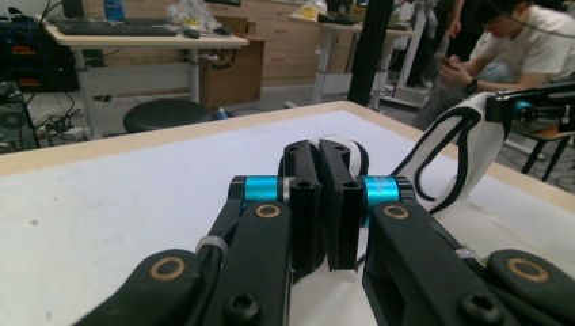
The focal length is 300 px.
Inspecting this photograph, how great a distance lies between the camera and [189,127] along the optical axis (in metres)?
0.474

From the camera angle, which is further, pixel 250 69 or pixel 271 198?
pixel 250 69

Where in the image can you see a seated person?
[503, 46]

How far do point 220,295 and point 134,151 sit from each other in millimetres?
369

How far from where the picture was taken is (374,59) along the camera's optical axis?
4.449 feet

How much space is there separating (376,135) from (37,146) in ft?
5.017

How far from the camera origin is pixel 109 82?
1.556m

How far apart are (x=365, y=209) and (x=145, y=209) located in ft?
0.830

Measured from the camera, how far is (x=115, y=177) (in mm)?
317

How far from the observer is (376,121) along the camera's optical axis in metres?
0.592

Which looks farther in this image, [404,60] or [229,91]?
[404,60]

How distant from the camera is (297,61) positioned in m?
3.070

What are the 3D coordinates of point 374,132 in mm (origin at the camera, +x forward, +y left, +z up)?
(532, -158, 55)

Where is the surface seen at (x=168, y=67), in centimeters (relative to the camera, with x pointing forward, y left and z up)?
(173.1, 70.1, 56.3)

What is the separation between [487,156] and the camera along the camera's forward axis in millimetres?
290

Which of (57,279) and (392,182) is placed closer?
(392,182)

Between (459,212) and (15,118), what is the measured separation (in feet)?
5.421

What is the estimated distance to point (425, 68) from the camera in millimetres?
3099
